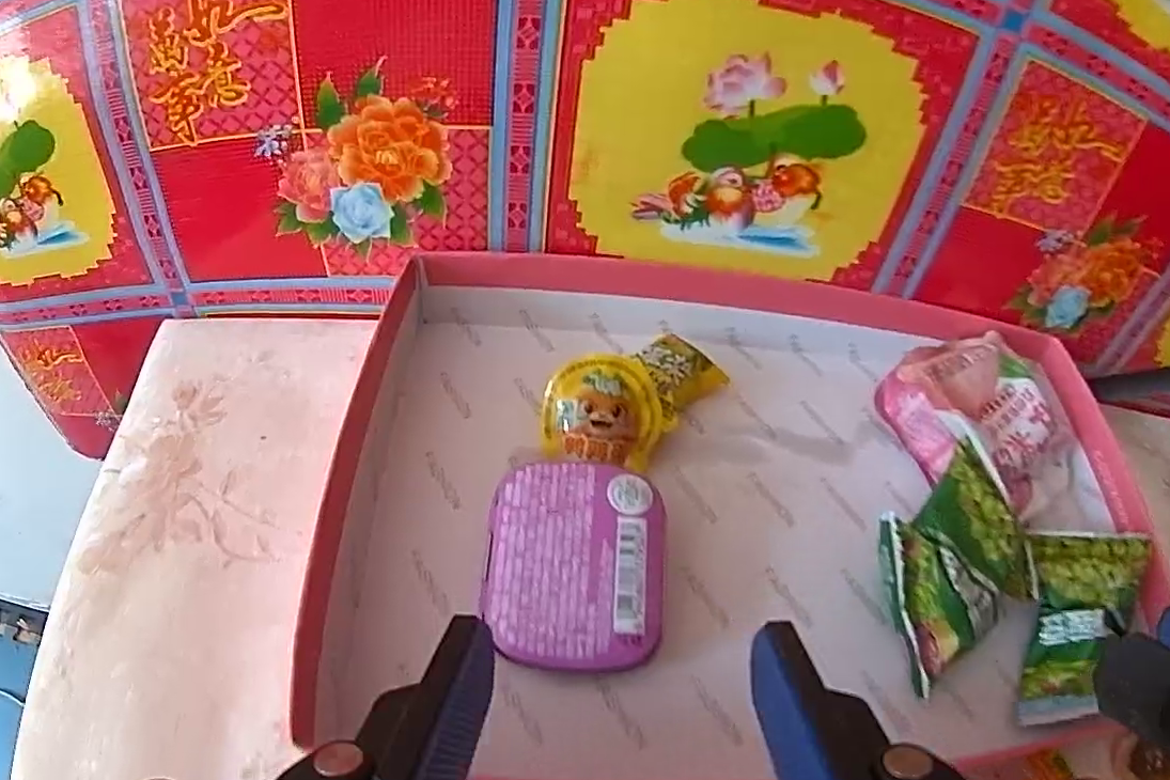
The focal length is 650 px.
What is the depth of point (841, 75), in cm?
16.8
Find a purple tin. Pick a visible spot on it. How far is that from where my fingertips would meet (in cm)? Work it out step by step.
Where the fingertips would meet: at (617, 634), depth ≈ 13.1 cm
Purple tin: at (571, 596), depth ≈ 16.5 cm
Forward = object depth - fingertip depth = 16.5 - 13.1 = 3.4 cm
Right of the fingertips ≈ -1.2 cm
Down from the fingertips ≈ -0.1 cm
Straight-line distance = sqrt(forward^2 + right^2 + down^2) = sqrt(3.4^2 + (-1.2)^2 + (-0.1)^2) = 3.6 cm
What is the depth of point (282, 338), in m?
0.23
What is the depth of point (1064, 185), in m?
0.19
